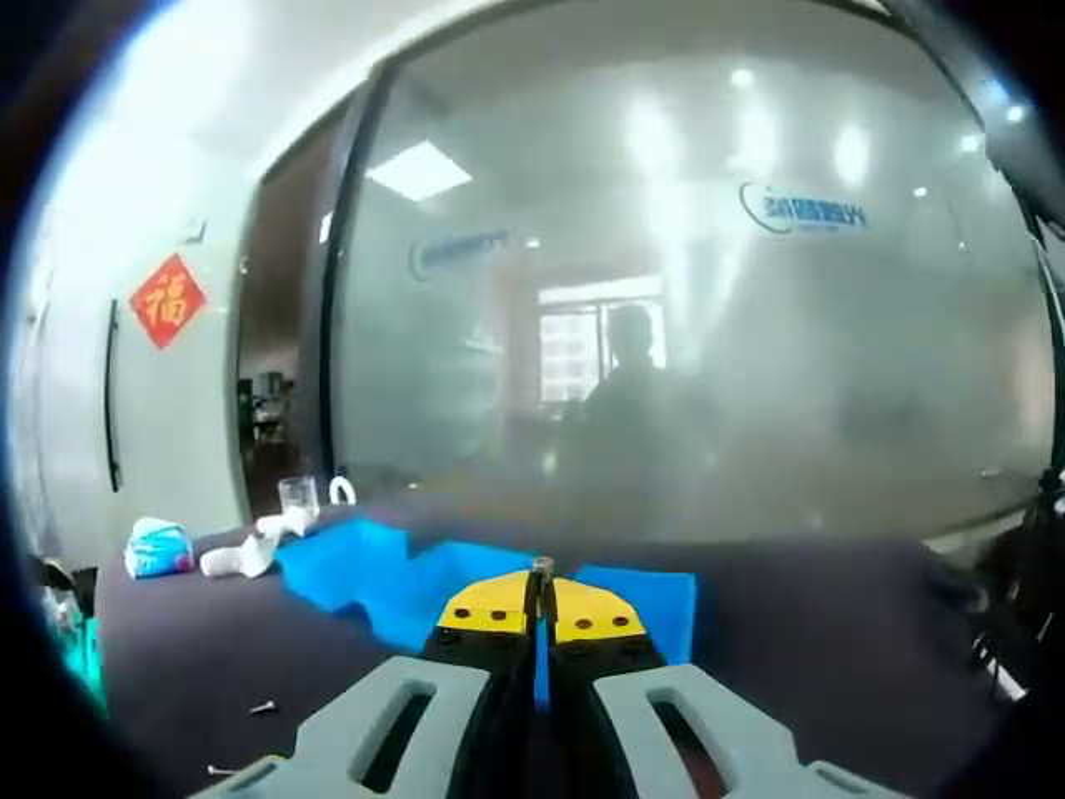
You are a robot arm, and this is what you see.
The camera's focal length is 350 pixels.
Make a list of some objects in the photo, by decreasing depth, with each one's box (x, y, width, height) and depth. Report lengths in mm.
1. white tape roll: [328, 476, 28, 30], 742 mm
2. clear glass cup: [278, 476, 42, 47], 554 mm
3. blue plastic bin: [276, 518, 132, 95], 392 mm
4. blue plastic bin: [359, 541, 173, 110], 308 mm

